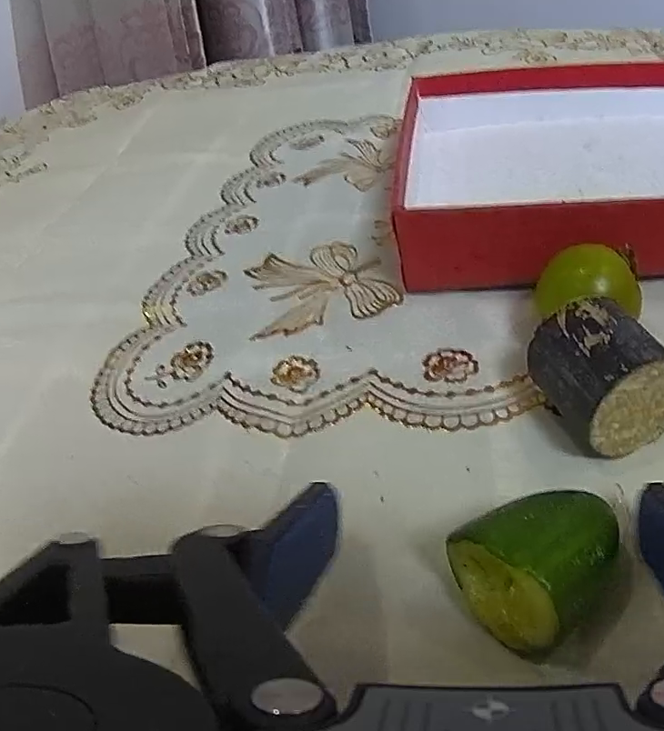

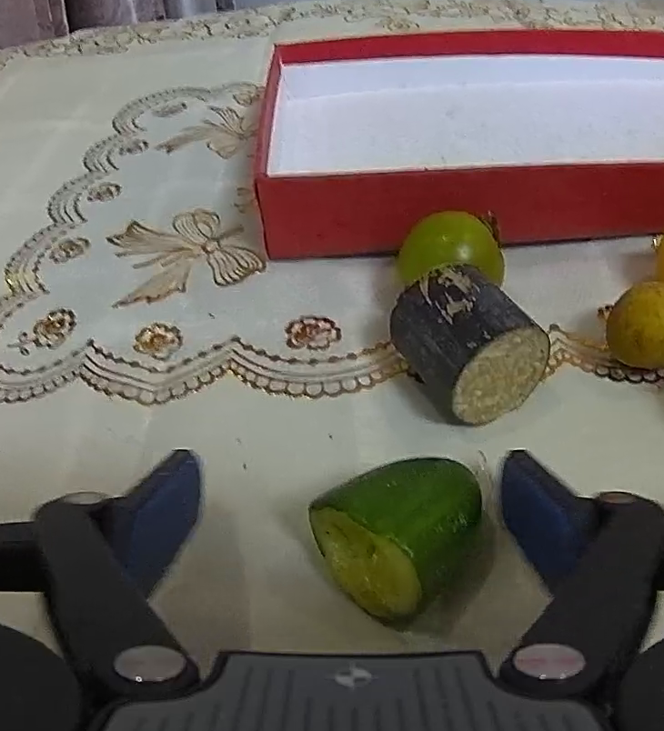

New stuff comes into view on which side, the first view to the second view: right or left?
Right
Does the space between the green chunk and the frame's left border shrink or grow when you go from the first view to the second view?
Shrink
